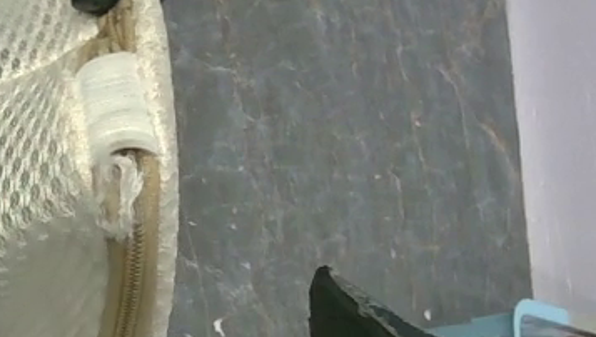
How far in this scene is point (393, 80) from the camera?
24.40 inches

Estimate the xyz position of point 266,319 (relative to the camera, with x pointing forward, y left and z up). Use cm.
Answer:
(45.6, 2.1, -9.5)

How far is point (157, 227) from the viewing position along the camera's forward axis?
14.9 cm

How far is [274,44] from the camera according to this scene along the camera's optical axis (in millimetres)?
531

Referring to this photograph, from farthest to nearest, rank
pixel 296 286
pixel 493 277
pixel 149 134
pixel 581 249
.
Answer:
pixel 581 249, pixel 493 277, pixel 296 286, pixel 149 134

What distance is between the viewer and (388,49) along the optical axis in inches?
24.68

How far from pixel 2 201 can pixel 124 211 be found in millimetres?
31

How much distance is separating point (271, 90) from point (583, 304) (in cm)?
35.9

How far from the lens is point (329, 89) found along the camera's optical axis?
0.560 m

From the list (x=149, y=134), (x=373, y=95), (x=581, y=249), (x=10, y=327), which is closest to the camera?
(x=149, y=134)

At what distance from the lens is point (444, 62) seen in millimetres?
684

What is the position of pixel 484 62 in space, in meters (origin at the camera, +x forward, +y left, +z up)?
(0.731, -0.169, 0.098)

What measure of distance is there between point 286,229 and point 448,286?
0.574 feet

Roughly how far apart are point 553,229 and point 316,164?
0.297 metres

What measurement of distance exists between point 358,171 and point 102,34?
1.339 feet

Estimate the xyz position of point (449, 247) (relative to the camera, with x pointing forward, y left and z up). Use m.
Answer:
(0.615, -0.118, -0.065)

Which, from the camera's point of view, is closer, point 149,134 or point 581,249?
point 149,134

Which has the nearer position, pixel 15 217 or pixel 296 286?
pixel 15 217

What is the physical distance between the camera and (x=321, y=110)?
0.547 m

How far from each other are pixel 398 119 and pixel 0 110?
48.0 centimetres

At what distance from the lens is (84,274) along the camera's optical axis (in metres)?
0.155

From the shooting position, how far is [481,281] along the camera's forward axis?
0.635 meters
